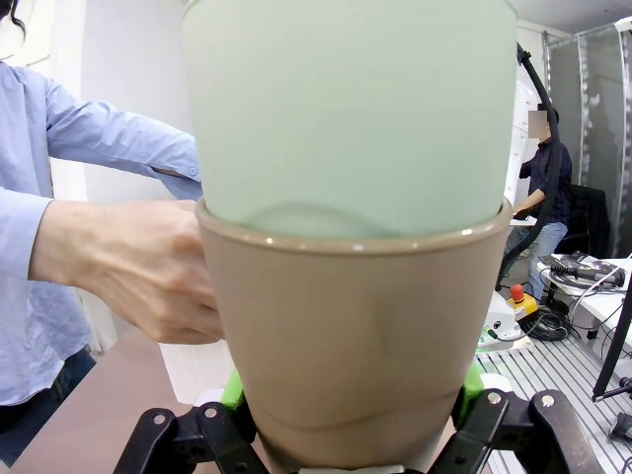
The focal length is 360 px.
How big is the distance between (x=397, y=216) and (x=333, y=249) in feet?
0.043

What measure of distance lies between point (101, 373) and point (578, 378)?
0.976m

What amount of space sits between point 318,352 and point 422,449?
57 millimetres

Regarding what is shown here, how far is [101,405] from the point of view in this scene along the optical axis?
42.8 cm

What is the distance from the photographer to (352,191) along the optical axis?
6.2cm

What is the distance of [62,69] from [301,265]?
7.573 feet

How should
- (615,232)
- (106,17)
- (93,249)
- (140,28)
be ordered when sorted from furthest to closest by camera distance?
(615,232)
(140,28)
(106,17)
(93,249)

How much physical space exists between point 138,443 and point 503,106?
0.118 m

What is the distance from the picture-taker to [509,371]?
2.306 ft

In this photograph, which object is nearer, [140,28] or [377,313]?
[377,313]

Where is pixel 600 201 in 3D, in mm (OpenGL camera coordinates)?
(2190, 325, -2142)

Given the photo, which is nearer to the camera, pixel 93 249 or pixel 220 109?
pixel 220 109

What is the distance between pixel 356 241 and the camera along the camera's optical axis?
6.1cm

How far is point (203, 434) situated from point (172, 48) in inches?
131.82

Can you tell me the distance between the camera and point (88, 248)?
7.56 inches

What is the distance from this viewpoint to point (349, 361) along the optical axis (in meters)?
0.072

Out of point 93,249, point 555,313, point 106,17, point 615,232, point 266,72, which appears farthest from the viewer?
point 615,232

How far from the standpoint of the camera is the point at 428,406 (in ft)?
0.275

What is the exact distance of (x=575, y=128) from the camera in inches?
112.40

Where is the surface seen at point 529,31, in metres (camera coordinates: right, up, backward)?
(2.450, 2.456, -3.094)

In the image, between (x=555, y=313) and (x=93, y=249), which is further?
(x=555, y=313)

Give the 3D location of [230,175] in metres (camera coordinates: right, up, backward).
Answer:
(-0.017, 0.013, -0.067)

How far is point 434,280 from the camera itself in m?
0.066
